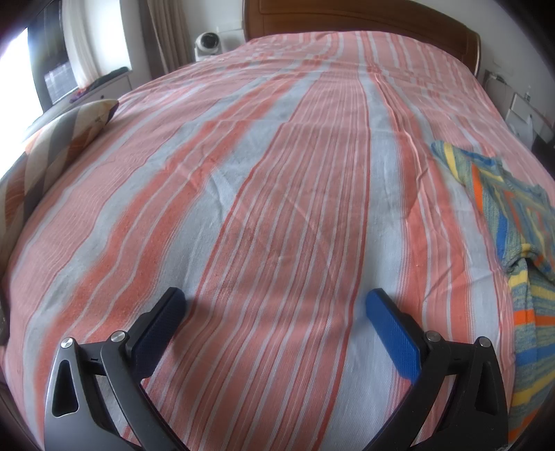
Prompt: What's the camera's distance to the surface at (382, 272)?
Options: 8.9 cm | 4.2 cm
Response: 8.9 cm

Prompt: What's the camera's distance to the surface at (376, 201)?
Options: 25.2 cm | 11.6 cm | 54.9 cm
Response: 11.6 cm

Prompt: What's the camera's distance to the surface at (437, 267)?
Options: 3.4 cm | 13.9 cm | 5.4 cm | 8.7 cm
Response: 8.7 cm

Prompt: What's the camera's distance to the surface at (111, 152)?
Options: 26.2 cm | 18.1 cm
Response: 18.1 cm

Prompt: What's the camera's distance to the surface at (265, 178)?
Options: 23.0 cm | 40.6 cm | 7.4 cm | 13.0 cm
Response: 13.0 cm

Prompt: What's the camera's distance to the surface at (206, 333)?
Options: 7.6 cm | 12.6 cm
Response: 7.6 cm

